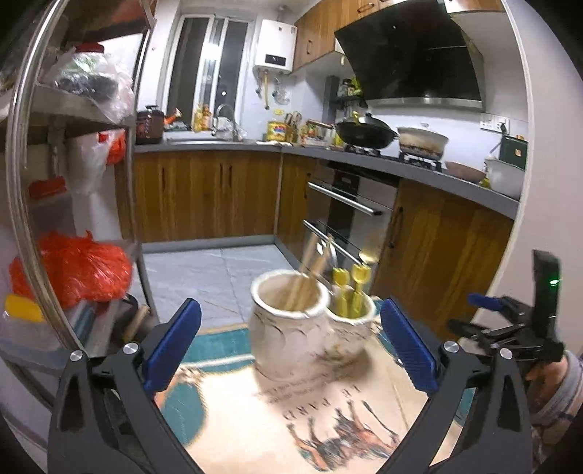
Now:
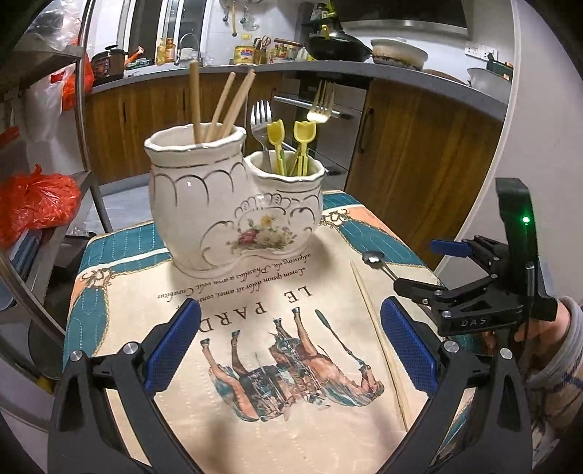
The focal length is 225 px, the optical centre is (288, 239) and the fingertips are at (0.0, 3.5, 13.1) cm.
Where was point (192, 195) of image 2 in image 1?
[296, 341]
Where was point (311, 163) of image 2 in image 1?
[365, 300]
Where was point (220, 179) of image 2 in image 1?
[315, 331]
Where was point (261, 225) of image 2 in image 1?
[331, 350]
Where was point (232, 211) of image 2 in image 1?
[317, 346]
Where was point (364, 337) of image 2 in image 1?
[394, 417]
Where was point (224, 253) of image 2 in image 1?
[303, 368]
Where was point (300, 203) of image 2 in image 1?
[358, 334]
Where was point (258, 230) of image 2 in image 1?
[328, 353]
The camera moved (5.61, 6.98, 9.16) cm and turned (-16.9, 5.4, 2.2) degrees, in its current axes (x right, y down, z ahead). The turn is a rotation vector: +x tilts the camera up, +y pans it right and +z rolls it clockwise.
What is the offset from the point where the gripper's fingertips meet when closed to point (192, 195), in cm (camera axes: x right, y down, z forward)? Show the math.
Match in image 1: (296, 341)
Lens distortion: too large to triangulate
Estimated depth ≈ 14.7 cm
Right of the camera ≈ -6.8 cm
Down from the camera ≈ -3.1 cm
Offset = (right, down, depth) − fingertips = (-6.8, -3.1, 14.7) − (0.0, 3.5, 13.1) = (-6.8, -6.6, 1.6) cm
Between the fingers? no
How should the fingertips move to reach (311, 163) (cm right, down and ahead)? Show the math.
Match in image 1: (365, 300)
Lens distortion: too large to triangulate
Estimated depth ≈ 22.9 cm
Right of the camera ≈ 2.4 cm
Down from the camera ≈ -8.1 cm
Offset = (right, down, depth) − fingertips = (2.4, -8.1, 22.9) − (0.0, 3.5, 13.1) = (2.4, -11.6, 9.8) cm
Between the fingers? no
